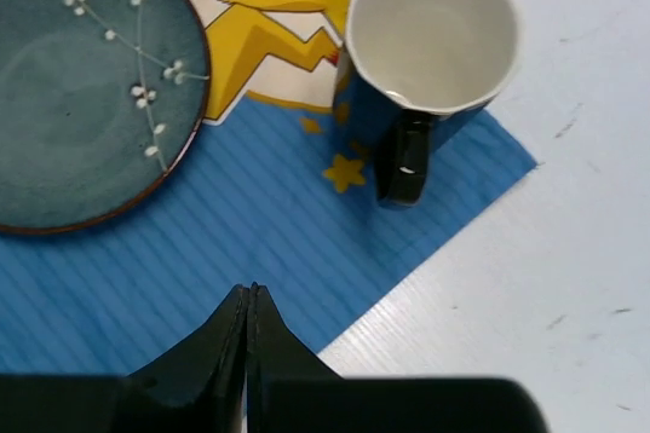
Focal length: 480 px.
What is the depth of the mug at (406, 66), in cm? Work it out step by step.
Actual size ≈ 7.3 cm
Opposite edges: (346, 22), (471, 115)
Apparent size = sqrt((471 - 346)^2 + (115 - 22)^2) = 156 px
Depth = focal length * actual size / apparent size = 480 * 7.3 / 156 = 22.5 cm
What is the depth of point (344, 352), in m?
0.299
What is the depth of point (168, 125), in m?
0.314
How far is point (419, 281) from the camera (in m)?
0.308
